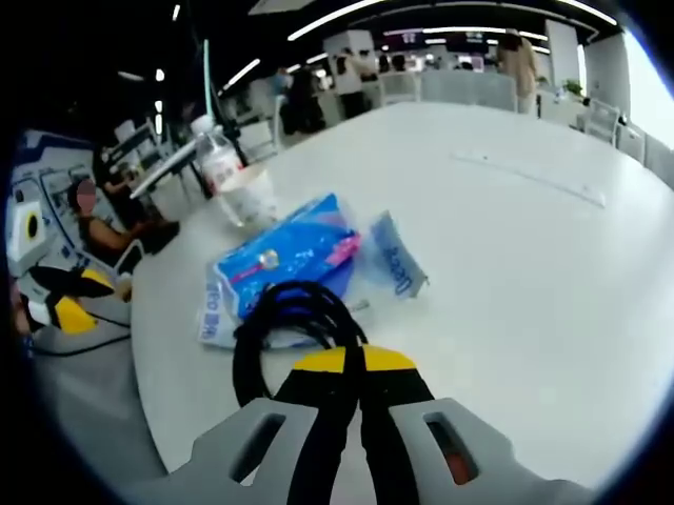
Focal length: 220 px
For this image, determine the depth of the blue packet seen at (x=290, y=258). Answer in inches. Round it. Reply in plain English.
The blue packet seen at (x=290, y=258) sits 8 inches from the camera.
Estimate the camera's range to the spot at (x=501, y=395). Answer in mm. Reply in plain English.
The estimated depth of the spot at (x=501, y=395) from the camera is 92 millimeters.
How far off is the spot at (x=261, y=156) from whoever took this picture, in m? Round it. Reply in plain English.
The spot at (x=261, y=156) is at a depth of 1.53 meters.
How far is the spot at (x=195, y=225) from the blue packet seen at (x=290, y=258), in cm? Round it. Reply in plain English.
The real-world distance between the spot at (x=195, y=225) and the blue packet seen at (x=290, y=258) is approximately 32 centimeters.
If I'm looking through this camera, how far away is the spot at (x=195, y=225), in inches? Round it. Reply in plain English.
Looking through the camera, the spot at (x=195, y=225) is about 15 inches away.
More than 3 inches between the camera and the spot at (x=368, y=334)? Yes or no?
Yes.
